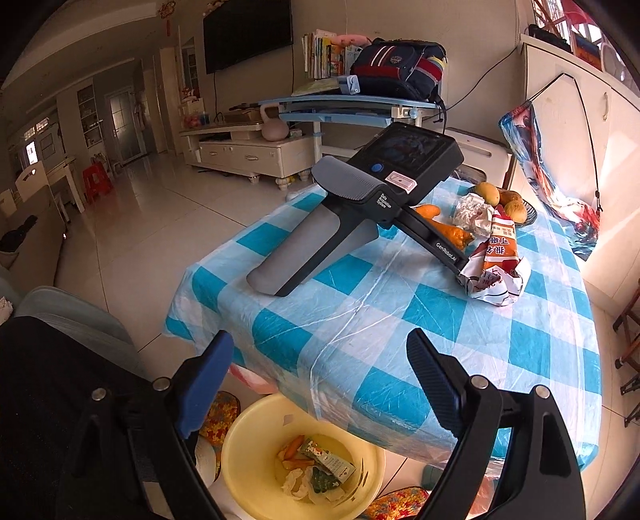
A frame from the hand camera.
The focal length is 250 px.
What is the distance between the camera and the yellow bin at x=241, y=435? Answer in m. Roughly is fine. roughly 0.28 meters
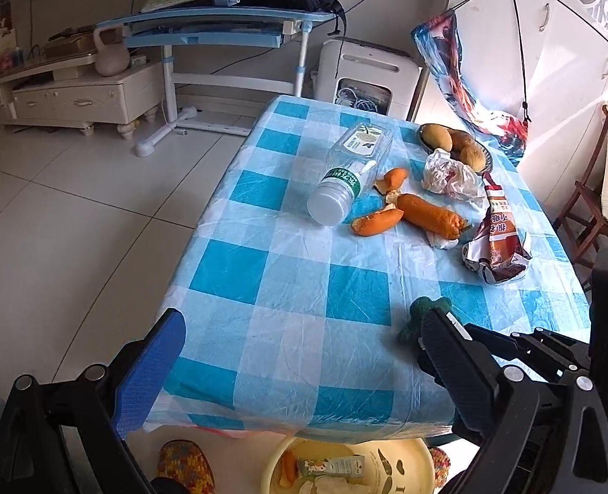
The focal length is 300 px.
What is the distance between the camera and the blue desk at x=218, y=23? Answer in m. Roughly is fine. roughly 0.68 meters
